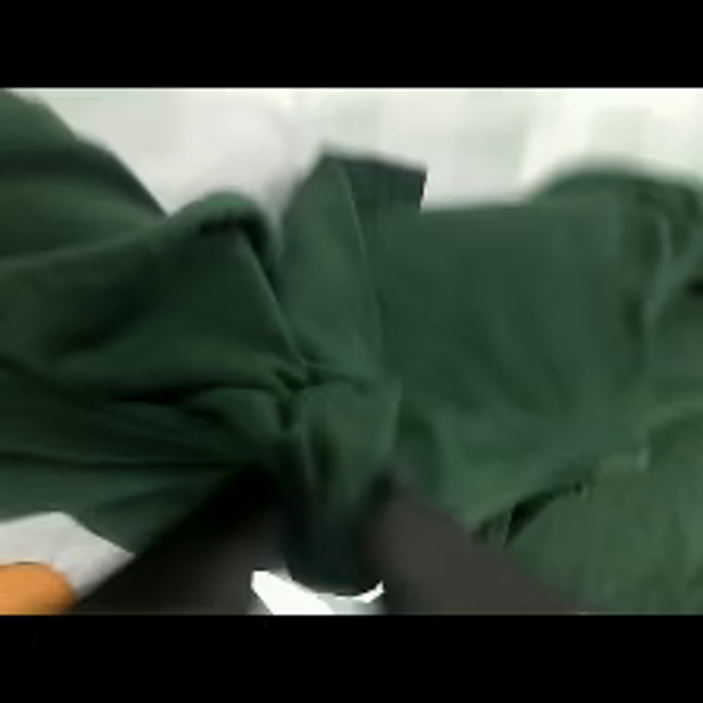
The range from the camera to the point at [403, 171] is 29.2 cm.
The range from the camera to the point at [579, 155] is 34.6 cm.
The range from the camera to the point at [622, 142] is 36.2 cm.
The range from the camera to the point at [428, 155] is 29.7 cm.
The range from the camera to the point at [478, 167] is 31.4 cm.
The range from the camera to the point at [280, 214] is 26.5 cm.
